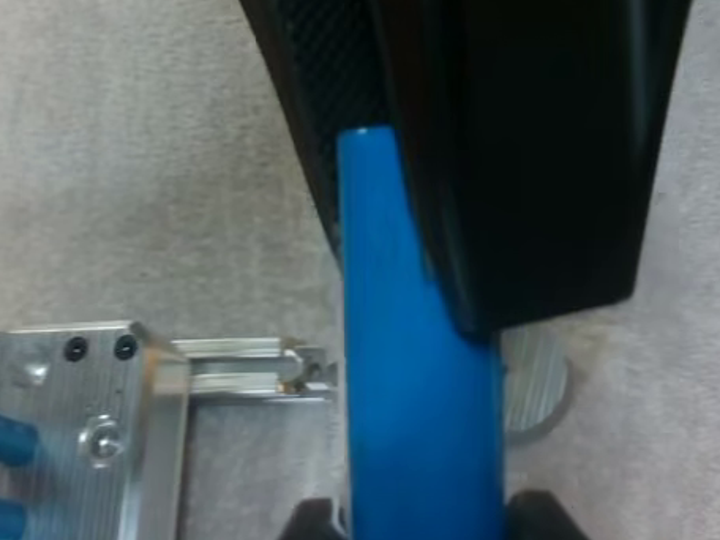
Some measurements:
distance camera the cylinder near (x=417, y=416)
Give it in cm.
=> 8.4 cm from the camera.
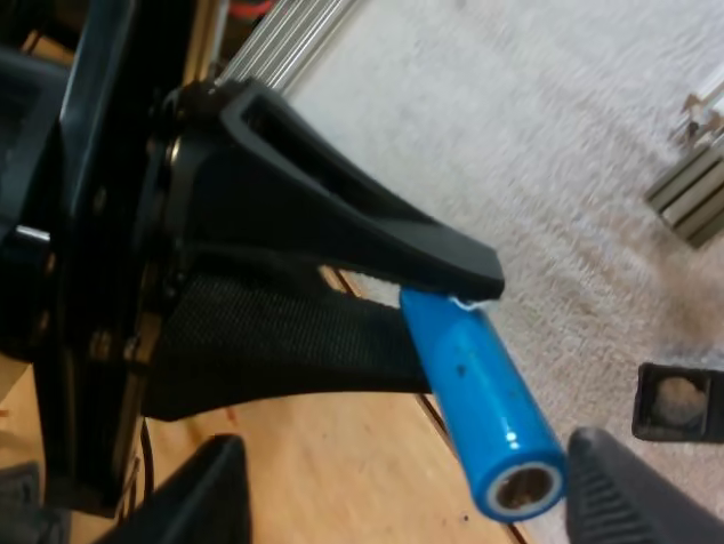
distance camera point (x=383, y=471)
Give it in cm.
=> 45.3 cm from the camera.
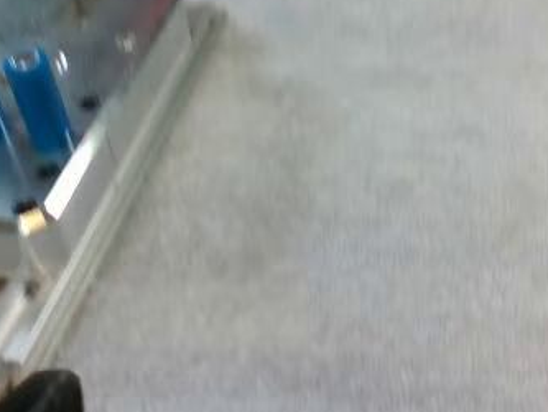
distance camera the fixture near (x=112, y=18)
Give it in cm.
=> 50.6 cm from the camera.
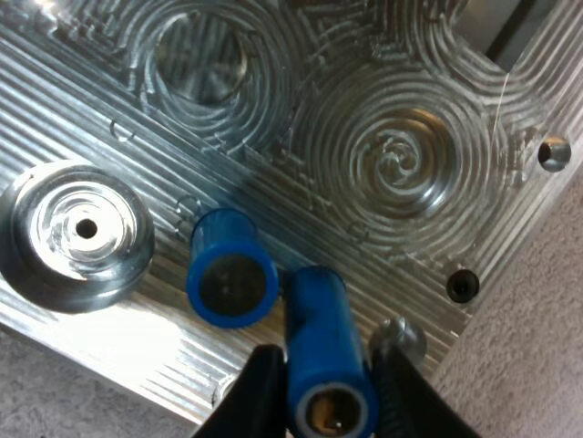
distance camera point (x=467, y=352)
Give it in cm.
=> 23.5 cm from the camera.
